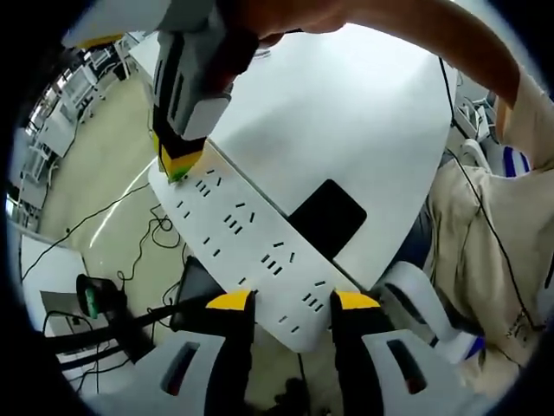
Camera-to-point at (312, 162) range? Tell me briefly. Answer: That's 16.6 cm.
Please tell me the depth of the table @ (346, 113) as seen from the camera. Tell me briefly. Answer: I'd estimate 19.0 cm.
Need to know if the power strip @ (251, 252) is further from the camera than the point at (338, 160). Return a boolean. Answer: false
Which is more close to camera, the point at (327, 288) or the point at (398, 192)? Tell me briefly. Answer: Going with the point at (327, 288).
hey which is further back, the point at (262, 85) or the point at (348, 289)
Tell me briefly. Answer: The more distant is the point at (262, 85).
